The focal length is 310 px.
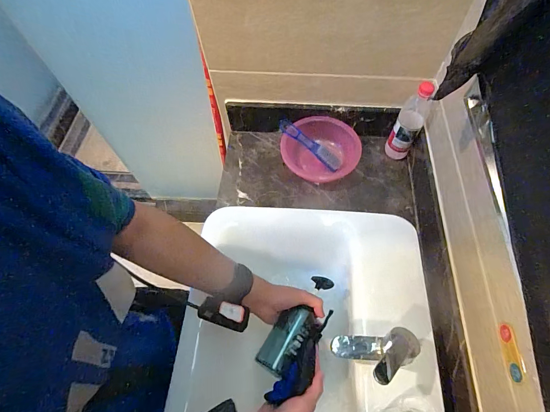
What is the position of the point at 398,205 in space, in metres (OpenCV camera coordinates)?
(0.310, -0.001, 0.759)

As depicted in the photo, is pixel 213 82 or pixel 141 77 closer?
pixel 213 82

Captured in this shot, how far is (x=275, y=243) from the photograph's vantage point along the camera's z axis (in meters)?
0.666

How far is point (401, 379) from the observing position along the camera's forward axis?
0.491 meters

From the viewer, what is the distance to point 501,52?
368 mm

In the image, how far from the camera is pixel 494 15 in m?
0.335

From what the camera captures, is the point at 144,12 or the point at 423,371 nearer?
the point at 423,371

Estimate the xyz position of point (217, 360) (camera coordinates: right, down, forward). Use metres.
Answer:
(-0.096, 0.263, 0.541)

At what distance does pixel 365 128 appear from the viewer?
820mm

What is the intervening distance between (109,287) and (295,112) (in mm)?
605

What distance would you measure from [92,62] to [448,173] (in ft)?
3.220

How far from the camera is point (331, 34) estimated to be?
640mm

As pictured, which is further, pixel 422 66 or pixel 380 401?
pixel 422 66

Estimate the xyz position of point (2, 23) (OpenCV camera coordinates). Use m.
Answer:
(-0.664, -0.448, 0.819)

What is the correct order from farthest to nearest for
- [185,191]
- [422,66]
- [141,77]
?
[185,191] > [141,77] > [422,66]

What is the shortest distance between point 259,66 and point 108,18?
15.55 inches

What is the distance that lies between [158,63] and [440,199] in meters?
0.831

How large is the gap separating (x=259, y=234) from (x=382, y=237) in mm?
256

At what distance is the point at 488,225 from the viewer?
49.2 centimetres

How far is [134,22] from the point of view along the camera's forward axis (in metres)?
0.802

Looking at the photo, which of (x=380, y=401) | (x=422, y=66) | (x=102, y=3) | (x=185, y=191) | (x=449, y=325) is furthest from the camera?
(x=185, y=191)

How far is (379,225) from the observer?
0.627 meters

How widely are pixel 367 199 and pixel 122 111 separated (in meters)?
0.844
